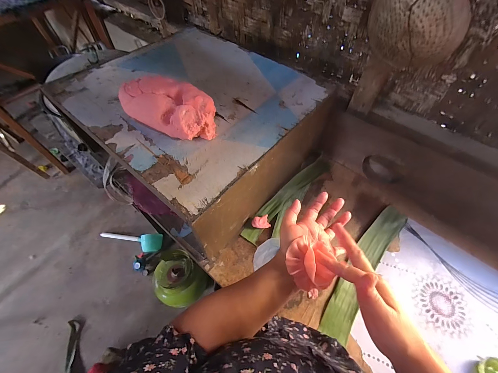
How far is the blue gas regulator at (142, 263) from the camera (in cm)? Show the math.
Opposite edges: (142, 252), (142, 274)
True size ≈ 13.1 cm
Apparent size = 274 - 252 = 22 px
Focal length ≈ 220 px
Depth = focal length * true size / apparent size = 220 * 13.1 / 22 = 131.0 cm
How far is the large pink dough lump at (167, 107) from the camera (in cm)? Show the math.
Opposite edges: (118, 94), (214, 118)
True size ≈ 21.4 cm
Apparent size = sqrt((214 - 118)^2 + (118 - 94)^2) = 99 px
Depth = focal length * true size / apparent size = 220 * 21.4 / 99 = 47.6 cm
